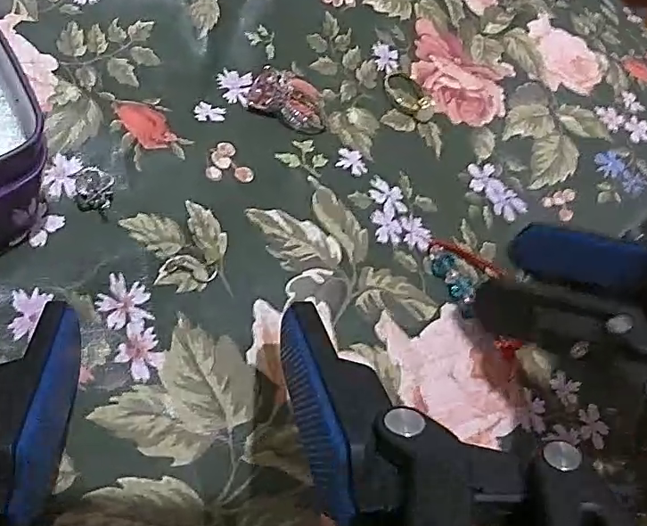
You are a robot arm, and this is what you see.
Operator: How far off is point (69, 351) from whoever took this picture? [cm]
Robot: Roughly 10.0 cm
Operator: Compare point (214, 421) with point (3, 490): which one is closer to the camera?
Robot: Point (3, 490)
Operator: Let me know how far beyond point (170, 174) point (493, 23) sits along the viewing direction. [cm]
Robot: Roughly 11.5 cm
